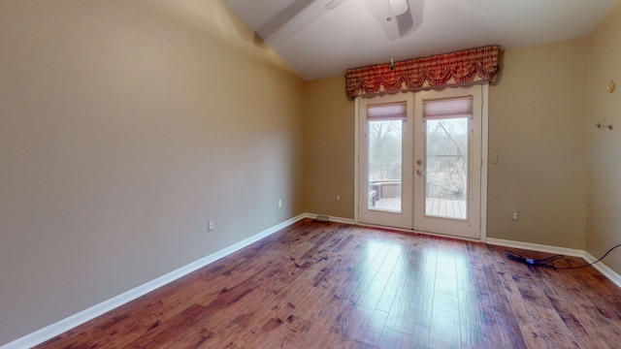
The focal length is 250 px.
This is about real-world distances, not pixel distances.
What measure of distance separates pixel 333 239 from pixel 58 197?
2.84 metres

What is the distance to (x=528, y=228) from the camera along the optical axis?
3.15m

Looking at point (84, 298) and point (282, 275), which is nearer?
point (84, 298)

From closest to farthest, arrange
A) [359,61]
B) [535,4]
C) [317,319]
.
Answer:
[317,319] < [535,4] < [359,61]

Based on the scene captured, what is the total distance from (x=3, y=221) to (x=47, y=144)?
0.50 meters

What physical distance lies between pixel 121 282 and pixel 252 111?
231cm

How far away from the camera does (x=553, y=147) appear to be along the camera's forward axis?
2.98m

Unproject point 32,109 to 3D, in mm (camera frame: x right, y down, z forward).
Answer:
(-1731, -408, 1579)

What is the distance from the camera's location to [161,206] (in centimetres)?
234

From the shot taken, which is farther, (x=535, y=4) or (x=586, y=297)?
(x=535, y=4)

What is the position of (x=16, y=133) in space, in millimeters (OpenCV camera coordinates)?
(-1766, -248, 1525)

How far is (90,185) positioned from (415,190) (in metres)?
3.72

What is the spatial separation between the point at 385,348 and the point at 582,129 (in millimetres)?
3302

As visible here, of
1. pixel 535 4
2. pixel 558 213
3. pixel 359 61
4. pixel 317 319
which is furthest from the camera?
pixel 359 61

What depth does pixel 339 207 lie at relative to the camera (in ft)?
14.6

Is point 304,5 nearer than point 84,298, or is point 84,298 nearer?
point 84,298

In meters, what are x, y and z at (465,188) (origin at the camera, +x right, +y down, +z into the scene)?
(2.12, 0.19, 3.48)

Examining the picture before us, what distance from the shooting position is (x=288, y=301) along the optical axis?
6.86 feet

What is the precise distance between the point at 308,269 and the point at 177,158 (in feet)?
5.65

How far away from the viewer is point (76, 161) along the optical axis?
5.83 ft

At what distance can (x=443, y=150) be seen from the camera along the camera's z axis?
357 centimetres

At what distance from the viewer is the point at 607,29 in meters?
2.45

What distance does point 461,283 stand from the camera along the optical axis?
7.76ft
